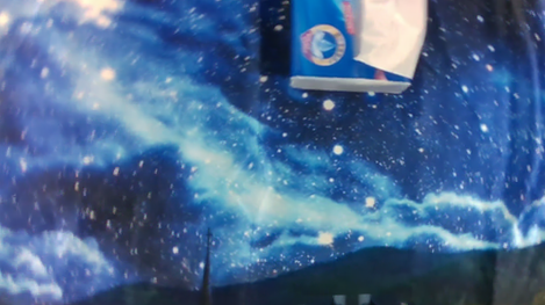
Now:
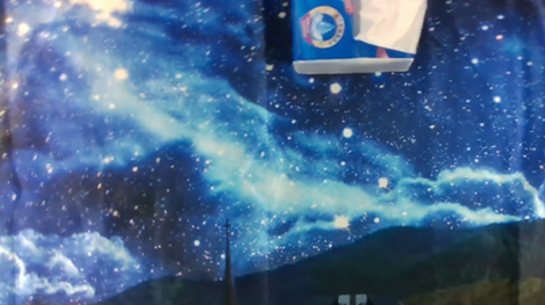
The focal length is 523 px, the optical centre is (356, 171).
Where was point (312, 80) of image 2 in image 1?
[305, 95]
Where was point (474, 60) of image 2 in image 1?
[464, 88]
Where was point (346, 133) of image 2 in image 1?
[337, 150]
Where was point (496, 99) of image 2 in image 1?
[483, 127]
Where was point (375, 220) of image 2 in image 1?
[360, 239]
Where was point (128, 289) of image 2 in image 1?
[99, 292]
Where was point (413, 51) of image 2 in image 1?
[410, 76]
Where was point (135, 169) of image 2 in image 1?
[116, 172]
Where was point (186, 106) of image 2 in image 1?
[175, 111]
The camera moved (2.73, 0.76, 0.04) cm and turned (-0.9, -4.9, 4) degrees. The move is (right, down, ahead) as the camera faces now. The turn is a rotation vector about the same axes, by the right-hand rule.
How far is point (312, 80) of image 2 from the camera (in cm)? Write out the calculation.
In image 1: (305, 95)
Lens distortion: small
With the camera's turn undone = (305, 95) rotated by (0.9, 4.9, -4) degrees = (344, 89)
Parallax in x = 344 − 312 = 32 px
Pixels from centre = 344 − 356 = -12 px
Depth = (focal length × move right − pixels from centre × move ahead) / parallax = (523 × 2.73 − (-12) × 0.04) / 32 = (1427.79 − (-0.48)) / 32 = 1428.27 / 32 = 44.6 cm
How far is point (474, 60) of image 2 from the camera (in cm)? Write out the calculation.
In image 1: (464, 88)
Lens distortion: small
With the camera's turn undone = (464, 88) rotated by (0.9, 4.9, -4) degrees = (505, 69)
Parallax in x = 505 − 474 = 31 px
Pixels from centre = 505 − 356 = 149 px
Depth = (focal length × move right − pixels from centre × move ahead) / parallax = (523 × 2.73 − 149 × 0.04) / 31 = (1427.79 − 5.96) / 31 = 1421.83 / 31 = 45.9 cm
